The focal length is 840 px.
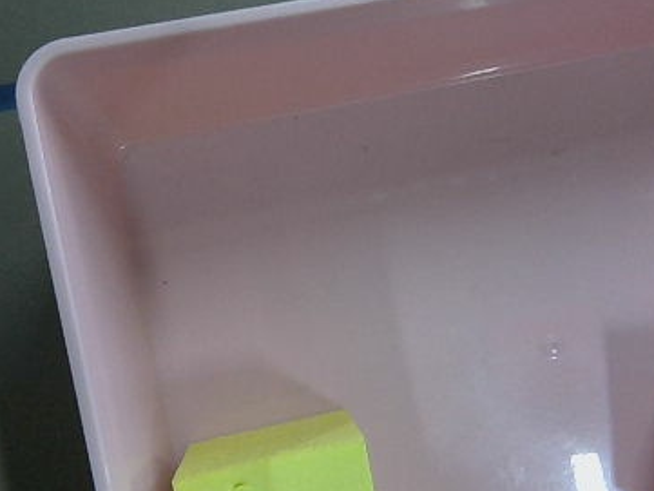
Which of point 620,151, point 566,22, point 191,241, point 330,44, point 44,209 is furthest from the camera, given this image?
point 620,151

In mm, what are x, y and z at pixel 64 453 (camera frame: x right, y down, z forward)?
(-97, 77, 315)

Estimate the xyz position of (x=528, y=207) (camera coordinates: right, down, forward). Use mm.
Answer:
(81, -15, 341)

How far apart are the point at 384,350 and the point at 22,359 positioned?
0.449ft

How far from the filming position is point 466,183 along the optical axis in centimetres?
33.8

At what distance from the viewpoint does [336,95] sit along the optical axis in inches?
12.56

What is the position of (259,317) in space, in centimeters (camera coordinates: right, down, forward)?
(-2.6, 2.8, 32.5)

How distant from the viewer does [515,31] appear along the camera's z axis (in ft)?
0.959

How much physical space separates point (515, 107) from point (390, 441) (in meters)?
0.143

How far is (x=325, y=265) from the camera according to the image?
0.330 metres

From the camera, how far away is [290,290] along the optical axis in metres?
0.327

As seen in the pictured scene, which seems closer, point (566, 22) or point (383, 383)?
point (566, 22)

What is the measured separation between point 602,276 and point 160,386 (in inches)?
7.12

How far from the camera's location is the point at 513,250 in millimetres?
339

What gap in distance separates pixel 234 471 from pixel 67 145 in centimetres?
11.1

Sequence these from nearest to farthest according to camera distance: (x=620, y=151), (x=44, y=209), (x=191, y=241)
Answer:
(x=44, y=209), (x=191, y=241), (x=620, y=151)

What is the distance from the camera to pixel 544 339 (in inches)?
13.31

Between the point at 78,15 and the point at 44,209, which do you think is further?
the point at 78,15

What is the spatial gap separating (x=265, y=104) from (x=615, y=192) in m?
0.148

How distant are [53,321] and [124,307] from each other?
0.047 meters

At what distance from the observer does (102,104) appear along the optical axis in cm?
27.1

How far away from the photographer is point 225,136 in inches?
12.92

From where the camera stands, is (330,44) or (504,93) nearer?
(330,44)
